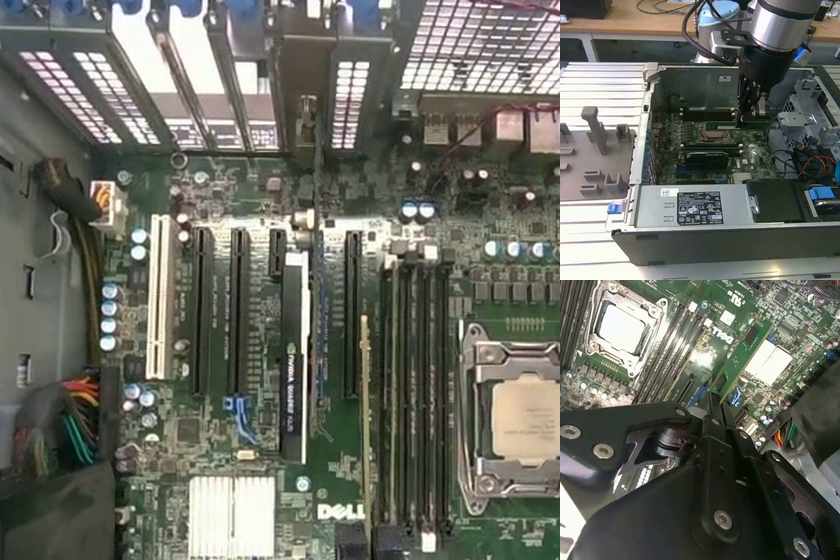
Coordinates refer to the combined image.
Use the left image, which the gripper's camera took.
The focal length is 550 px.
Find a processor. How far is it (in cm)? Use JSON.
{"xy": [530, 420], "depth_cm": 29.1}
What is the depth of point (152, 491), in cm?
28.9
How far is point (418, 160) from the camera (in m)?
0.30
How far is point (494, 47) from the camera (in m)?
0.23
